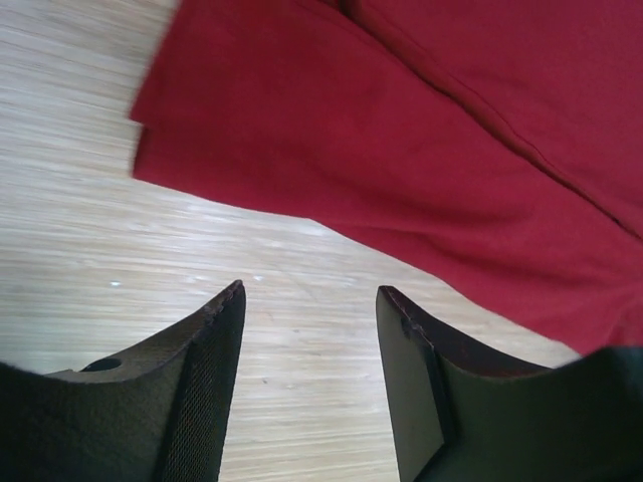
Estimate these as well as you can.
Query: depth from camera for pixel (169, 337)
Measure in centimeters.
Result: 9.2cm
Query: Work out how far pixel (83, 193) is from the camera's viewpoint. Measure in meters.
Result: 0.191m
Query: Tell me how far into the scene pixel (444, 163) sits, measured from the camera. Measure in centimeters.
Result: 23.0cm
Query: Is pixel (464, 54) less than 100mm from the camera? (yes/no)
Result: no
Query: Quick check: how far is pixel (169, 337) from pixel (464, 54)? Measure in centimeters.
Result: 18.8cm
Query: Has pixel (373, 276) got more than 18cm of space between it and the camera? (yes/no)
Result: yes
